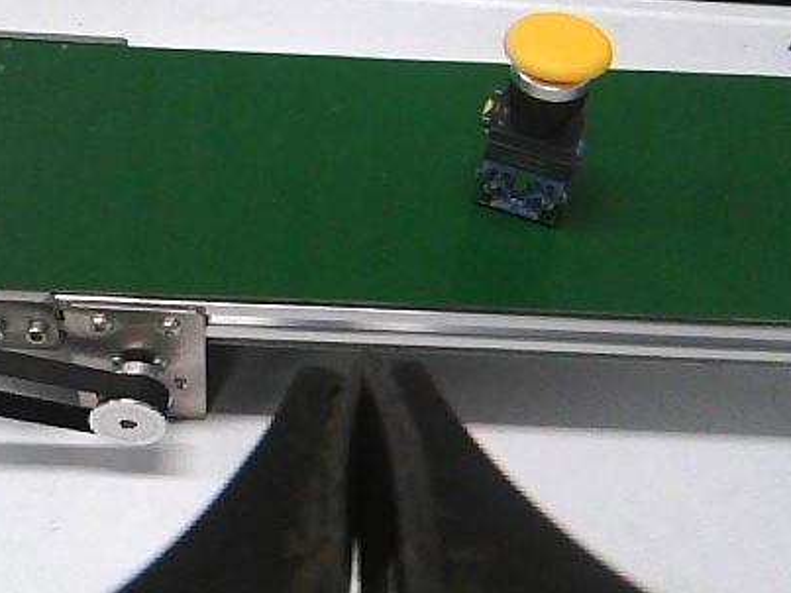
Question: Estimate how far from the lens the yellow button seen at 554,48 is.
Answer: 33.3 cm

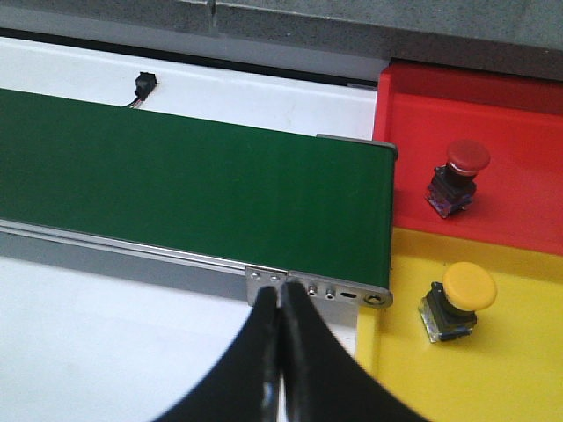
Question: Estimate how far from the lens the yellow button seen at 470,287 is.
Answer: 31.7 cm

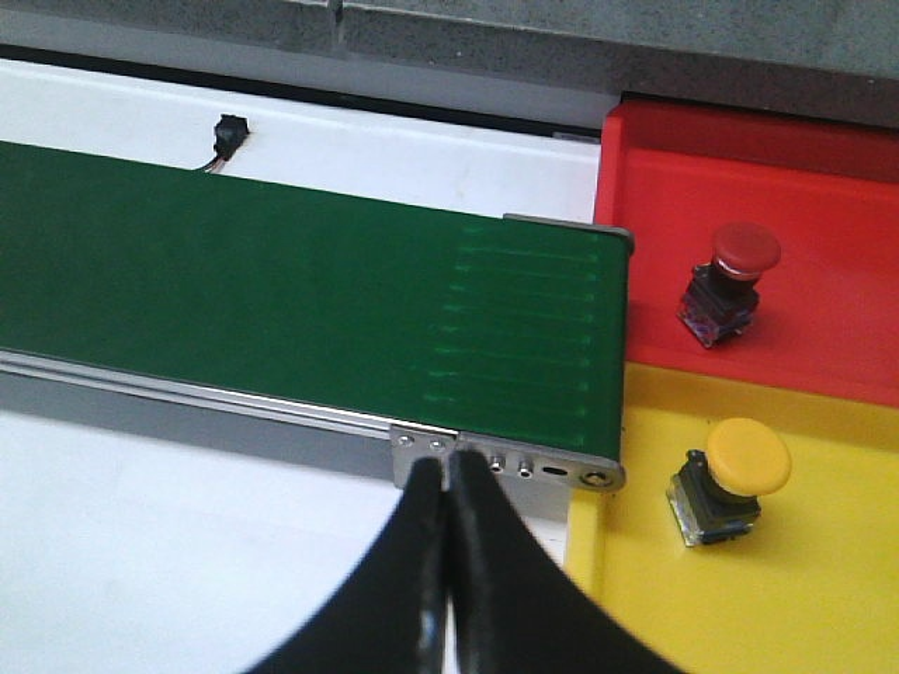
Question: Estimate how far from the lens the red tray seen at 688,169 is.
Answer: 54.7 cm

